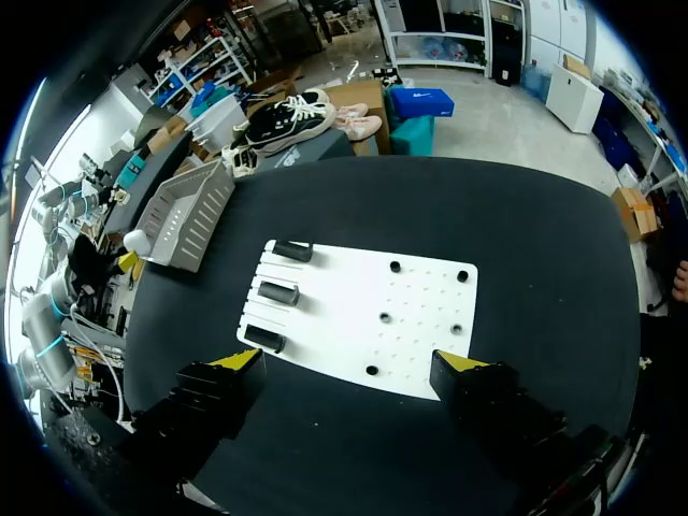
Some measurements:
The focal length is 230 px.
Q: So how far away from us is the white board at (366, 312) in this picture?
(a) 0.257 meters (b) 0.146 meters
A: (a) 0.257 meters
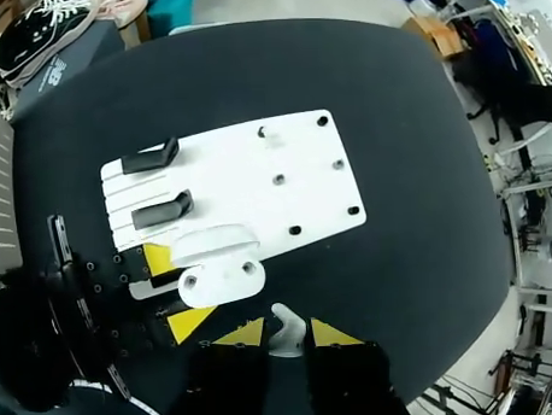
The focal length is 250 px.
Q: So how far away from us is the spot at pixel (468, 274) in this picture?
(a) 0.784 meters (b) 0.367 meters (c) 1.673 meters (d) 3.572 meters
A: (b) 0.367 meters
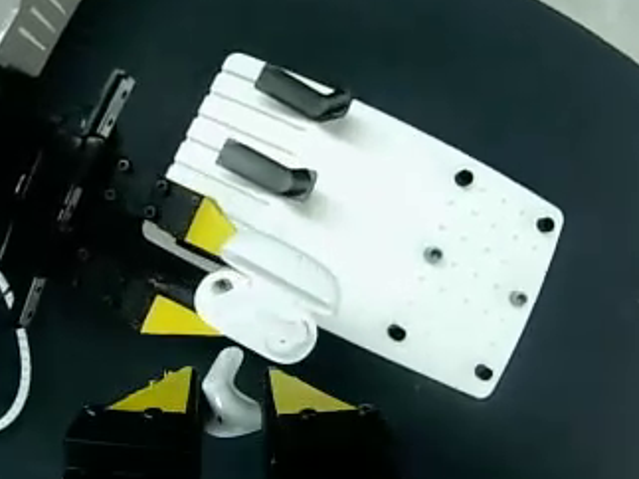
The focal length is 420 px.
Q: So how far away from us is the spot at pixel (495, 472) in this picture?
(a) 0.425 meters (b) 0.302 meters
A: (b) 0.302 meters
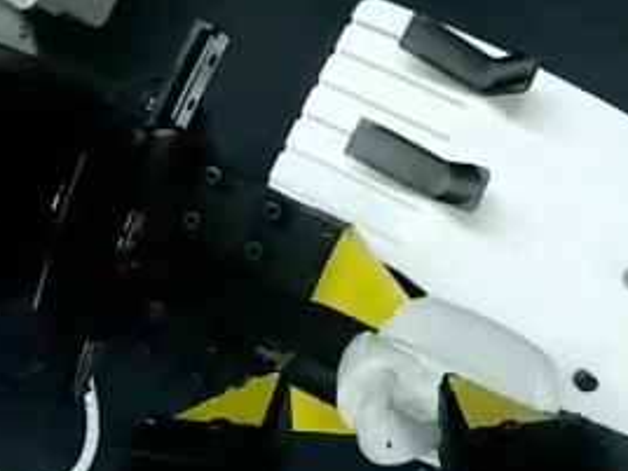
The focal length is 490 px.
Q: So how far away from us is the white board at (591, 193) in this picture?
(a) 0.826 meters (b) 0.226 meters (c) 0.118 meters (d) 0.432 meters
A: (b) 0.226 meters
